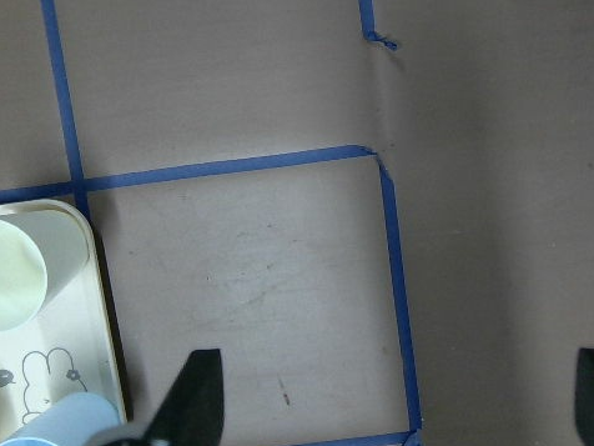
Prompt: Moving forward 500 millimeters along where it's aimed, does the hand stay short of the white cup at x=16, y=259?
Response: No.

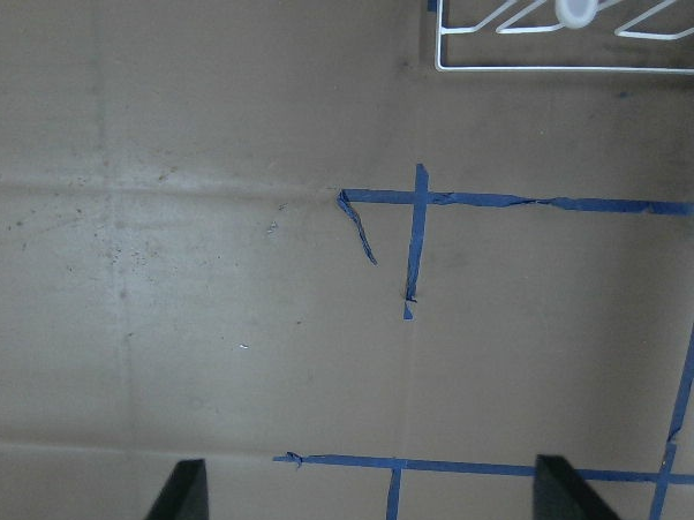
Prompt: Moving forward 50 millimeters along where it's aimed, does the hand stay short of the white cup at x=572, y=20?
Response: Yes.

